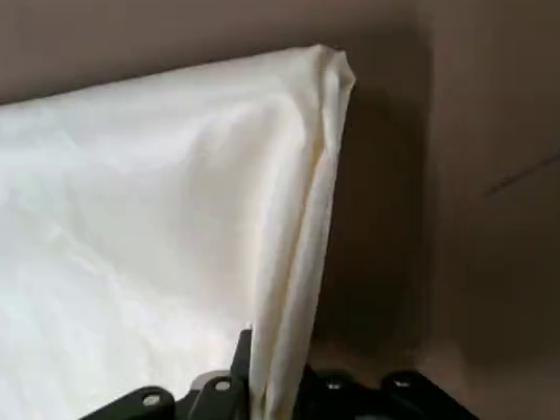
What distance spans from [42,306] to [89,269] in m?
0.043

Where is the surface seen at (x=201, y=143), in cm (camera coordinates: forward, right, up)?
(13.5, -2.6, 2.2)

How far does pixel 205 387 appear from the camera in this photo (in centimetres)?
11.0

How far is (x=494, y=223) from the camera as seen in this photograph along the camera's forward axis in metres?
0.117

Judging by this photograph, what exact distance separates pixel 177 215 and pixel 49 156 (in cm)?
6.0

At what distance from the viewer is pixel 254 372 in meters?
0.124

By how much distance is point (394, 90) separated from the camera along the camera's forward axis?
11.8 cm

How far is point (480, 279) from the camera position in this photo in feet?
0.405

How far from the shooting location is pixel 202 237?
5.81 inches

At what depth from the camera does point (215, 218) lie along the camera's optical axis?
0.143 m

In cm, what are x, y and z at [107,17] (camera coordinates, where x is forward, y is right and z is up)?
(15.1, -6.4, 7.2)

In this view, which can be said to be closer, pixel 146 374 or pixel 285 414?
pixel 285 414

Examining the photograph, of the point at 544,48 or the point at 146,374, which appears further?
the point at 146,374

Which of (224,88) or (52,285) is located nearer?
(224,88)

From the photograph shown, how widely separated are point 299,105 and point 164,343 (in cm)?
11.3

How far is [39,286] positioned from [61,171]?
64mm

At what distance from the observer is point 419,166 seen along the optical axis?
0.121 m

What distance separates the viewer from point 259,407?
0.120 metres

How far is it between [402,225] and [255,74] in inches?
2.59

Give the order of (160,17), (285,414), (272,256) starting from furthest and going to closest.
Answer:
1. (160,17)
2. (272,256)
3. (285,414)

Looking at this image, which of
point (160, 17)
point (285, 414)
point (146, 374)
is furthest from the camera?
point (146, 374)

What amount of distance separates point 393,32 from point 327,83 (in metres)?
0.025

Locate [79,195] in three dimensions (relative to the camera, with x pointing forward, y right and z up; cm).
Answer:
(16.3, -7.9, 0.6)
